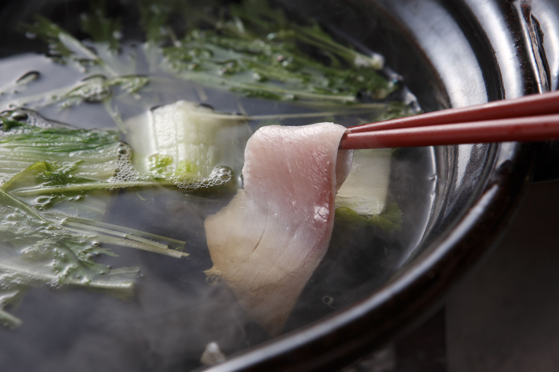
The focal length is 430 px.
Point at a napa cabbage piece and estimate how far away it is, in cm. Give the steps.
Location: (366, 182)
Edge pixels: (356, 212), (379, 149)
Apparent size = √((379 - 356)² + (212 - 149)²) = 67 px
Physical size ≈ 2.4 cm
Depth = focal length × physical size / apparent size = 430 × 2.4 / 67 = 15.4 cm
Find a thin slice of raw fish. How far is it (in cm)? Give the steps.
Location: (278, 218)
Edge pixels: (247, 312), (313, 124)
Apparent size = √((313 - 247)² + (312 - 124)²) = 199 px
Physical size ≈ 6.4 cm
Depth = focal length × physical size / apparent size = 430 × 6.4 / 199 = 13.8 cm
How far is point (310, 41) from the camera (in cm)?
20.9
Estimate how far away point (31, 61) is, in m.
0.204
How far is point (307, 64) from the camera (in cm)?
20.1
